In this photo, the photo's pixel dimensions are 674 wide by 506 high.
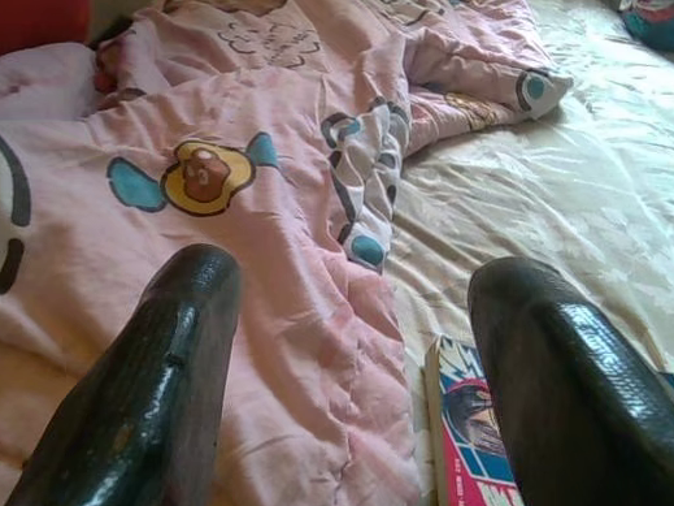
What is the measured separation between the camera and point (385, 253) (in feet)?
1.423

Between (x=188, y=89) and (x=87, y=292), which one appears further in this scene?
(x=188, y=89)

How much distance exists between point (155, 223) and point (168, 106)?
14.6 centimetres

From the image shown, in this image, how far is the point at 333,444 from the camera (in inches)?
11.00

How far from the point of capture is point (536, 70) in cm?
70.4

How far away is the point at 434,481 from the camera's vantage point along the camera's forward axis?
31.7 cm

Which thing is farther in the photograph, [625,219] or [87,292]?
[625,219]

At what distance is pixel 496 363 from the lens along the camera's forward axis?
9.3 centimetres

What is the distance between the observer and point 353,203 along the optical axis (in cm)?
43.6

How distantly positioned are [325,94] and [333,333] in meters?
0.288

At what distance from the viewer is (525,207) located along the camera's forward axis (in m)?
0.560

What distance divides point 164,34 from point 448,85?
1.210 ft

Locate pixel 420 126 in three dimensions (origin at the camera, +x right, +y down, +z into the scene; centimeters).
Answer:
(8.9, -13.8, 57.4)

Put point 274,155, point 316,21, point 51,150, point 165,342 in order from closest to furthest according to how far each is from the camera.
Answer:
point 165,342 → point 51,150 → point 274,155 → point 316,21

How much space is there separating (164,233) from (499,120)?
0.492 meters

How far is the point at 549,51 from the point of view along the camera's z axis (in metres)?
0.957

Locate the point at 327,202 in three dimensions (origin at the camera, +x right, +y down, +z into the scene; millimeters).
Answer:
(-8, -41, 425)

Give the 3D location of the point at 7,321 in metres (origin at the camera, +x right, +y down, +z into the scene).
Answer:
(-0.171, 0.036, 0.263)

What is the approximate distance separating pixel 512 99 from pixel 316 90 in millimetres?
303

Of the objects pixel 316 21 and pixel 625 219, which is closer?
pixel 625 219

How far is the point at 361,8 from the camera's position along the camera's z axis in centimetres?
79.3

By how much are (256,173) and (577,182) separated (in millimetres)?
419

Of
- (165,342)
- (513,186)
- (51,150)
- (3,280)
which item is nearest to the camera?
(165,342)
